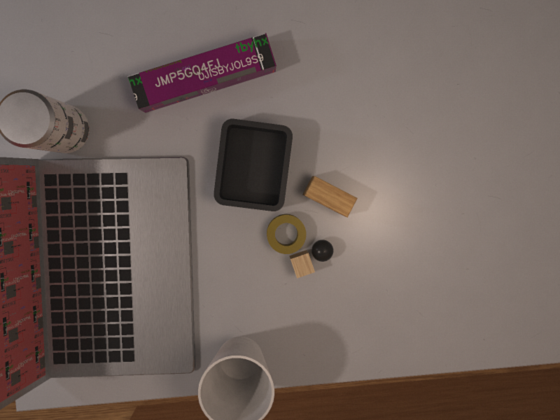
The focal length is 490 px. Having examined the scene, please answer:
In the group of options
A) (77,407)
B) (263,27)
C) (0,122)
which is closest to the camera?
(0,122)

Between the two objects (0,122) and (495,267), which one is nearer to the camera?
(0,122)

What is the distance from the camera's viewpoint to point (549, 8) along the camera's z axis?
0.693m

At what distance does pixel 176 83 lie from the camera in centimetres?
64.1

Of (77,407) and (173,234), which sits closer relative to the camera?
(173,234)

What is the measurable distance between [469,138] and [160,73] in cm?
43.4

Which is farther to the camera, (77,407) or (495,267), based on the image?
(77,407)

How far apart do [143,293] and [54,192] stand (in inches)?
7.18

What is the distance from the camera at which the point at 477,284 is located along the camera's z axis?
0.714 metres

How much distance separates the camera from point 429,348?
2.354ft

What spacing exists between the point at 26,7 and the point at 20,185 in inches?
9.62

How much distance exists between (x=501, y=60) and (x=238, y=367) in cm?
57.3

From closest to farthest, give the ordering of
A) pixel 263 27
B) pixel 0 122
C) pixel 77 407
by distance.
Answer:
pixel 0 122 → pixel 263 27 → pixel 77 407

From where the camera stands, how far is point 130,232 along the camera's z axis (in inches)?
26.72

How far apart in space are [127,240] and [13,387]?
22.7 cm

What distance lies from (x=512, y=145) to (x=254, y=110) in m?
0.370

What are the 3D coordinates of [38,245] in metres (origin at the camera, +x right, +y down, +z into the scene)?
(-0.326, 0.048, 0.665)

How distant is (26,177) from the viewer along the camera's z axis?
644mm

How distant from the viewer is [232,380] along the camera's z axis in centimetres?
69.8

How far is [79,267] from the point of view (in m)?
0.678

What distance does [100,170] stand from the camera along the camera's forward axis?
0.672m

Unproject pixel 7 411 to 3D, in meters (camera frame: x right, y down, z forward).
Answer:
(-0.731, 0.541, 1.324)

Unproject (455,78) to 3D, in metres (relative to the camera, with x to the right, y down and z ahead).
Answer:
(0.247, -0.186, 0.694)
